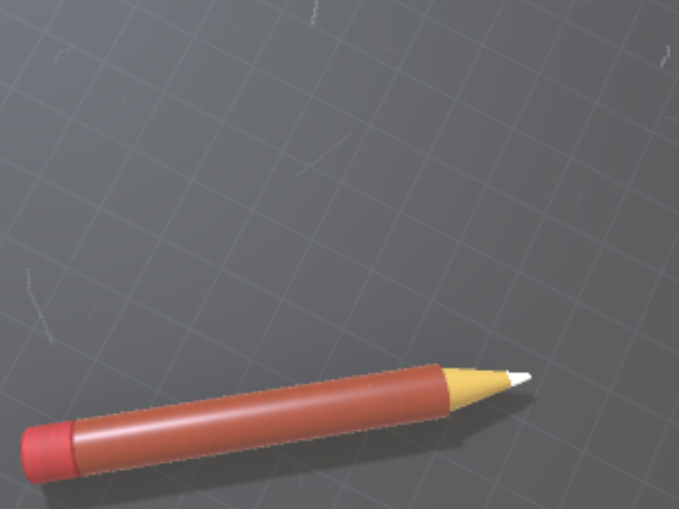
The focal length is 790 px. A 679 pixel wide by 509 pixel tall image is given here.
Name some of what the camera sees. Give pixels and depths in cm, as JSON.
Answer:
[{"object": "marker", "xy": [253, 421], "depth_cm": 20.2}]

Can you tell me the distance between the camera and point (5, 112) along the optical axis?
223 millimetres

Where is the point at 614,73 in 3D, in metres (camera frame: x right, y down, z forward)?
(0.083, -0.055, 0.249)

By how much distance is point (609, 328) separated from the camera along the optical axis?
0.769 ft

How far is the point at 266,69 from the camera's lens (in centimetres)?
23.5

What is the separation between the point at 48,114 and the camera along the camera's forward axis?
22.5 centimetres

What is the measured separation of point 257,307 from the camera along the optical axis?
222mm

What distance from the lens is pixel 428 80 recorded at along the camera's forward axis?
241 millimetres

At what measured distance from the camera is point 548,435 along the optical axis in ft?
0.743

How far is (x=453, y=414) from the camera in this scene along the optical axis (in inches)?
8.82
